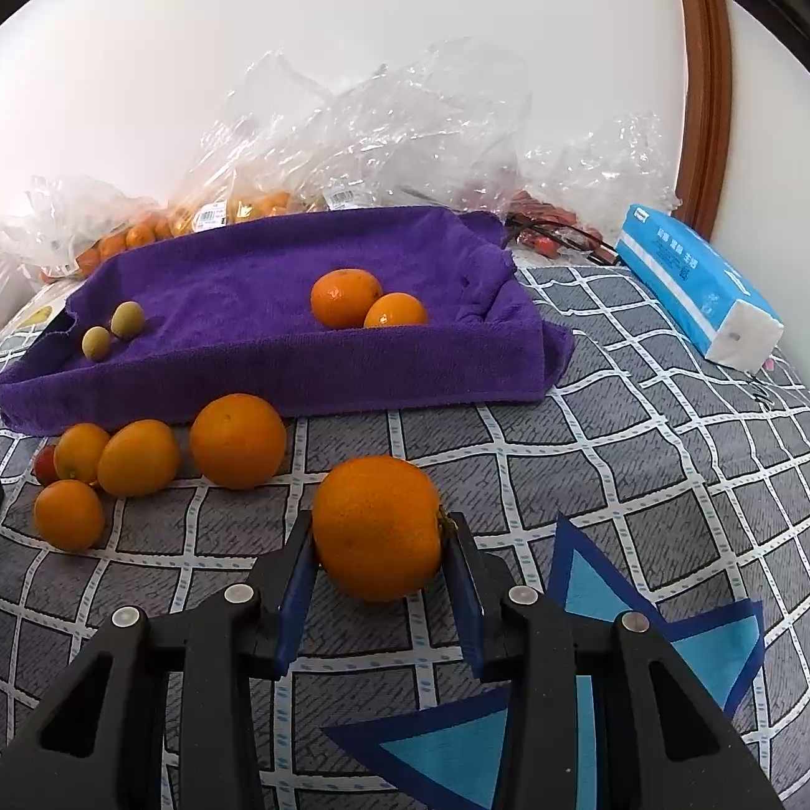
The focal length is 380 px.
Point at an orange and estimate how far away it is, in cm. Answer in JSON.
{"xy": [375, 513], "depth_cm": 9.5}
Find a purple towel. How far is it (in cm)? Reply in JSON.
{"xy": [223, 296], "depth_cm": 26.0}
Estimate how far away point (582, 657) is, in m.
0.061
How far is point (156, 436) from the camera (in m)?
0.141
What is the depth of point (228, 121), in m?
0.307
